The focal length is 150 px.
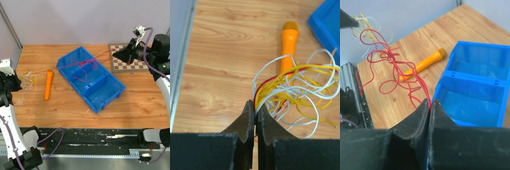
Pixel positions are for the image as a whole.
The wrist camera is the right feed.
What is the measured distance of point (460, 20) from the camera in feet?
2.609

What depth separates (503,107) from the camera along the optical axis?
38.7 centimetres

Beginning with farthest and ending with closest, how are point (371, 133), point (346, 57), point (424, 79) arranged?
point (346, 57) → point (424, 79) → point (371, 133)

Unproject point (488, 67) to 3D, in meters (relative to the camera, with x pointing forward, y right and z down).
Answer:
(0.588, 0.256, -0.071)

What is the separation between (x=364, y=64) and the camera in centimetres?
83.4

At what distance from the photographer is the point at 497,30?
0.682m

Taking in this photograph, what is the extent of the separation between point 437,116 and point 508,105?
485 mm

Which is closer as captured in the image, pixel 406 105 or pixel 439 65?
pixel 406 105

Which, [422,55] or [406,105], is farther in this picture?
[422,55]

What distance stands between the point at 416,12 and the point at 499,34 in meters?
0.452

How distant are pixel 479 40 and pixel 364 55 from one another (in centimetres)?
63.6

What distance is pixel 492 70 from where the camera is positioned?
57.8 centimetres

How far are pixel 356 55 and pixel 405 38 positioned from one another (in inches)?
11.30

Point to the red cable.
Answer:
(393, 67)

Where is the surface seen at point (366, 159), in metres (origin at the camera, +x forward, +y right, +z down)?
(0.031, -0.012, 0.015)

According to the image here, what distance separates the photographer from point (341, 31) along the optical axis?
75.6 cm

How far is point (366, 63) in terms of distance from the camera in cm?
83.5

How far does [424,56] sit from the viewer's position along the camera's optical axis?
73.4 cm
